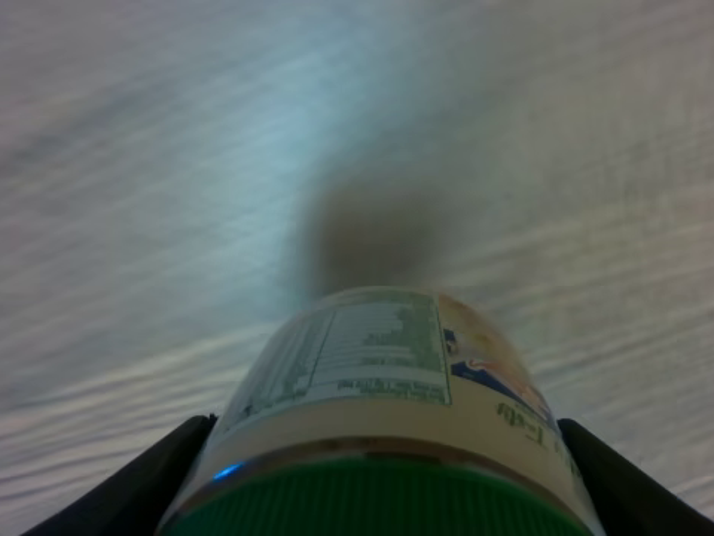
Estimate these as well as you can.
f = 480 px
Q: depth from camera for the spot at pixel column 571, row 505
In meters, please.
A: 0.061
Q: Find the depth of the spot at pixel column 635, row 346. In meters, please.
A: 0.241
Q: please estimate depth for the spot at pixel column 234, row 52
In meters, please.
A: 0.213
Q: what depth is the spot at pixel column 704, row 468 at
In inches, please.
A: 10.1
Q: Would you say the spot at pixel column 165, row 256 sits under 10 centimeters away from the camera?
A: No.
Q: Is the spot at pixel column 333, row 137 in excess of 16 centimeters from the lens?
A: Yes.
